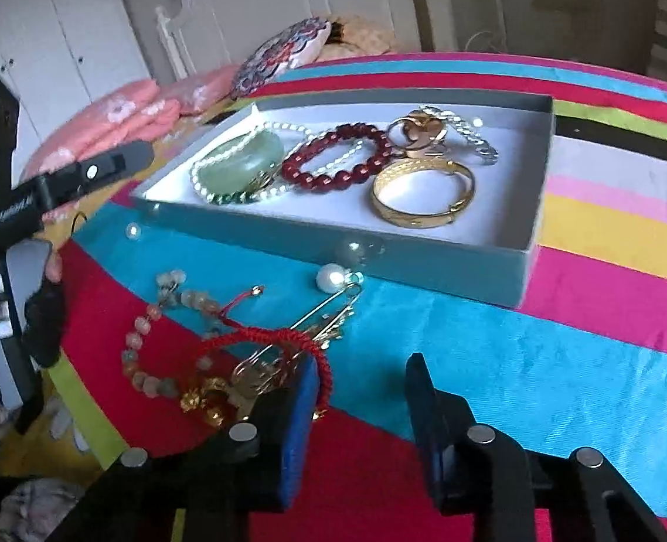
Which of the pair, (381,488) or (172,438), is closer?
(381,488)

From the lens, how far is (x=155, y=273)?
0.226 meters

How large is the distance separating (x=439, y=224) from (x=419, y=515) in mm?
132

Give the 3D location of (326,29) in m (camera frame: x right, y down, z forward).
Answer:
(-0.032, -0.704, 0.884)

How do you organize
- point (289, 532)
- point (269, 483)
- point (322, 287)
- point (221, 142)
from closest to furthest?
point (269, 483) → point (289, 532) → point (322, 287) → point (221, 142)

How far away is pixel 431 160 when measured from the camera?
20.8 centimetres

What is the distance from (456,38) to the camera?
91.2cm

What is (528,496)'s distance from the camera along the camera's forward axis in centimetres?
5.2

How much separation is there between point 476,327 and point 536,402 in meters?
0.039

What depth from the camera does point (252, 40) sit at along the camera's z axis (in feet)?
4.344

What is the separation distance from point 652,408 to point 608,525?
7.4cm

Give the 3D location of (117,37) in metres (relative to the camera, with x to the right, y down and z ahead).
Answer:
(-1.407, -1.477, 1.630)

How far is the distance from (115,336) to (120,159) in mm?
105

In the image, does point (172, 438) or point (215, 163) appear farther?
point (215, 163)

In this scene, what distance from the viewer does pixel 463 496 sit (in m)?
0.060

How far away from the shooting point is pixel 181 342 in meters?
0.173

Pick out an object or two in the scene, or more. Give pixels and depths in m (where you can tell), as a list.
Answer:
- grey box (415,265): 0.145 m
- gold bangle (423,192)
- striped cloth (621,358): 0.100 m
- pale bead bracelet (152,336)
- red cord bracelet (268,347)

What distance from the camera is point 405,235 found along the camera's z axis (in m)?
0.136
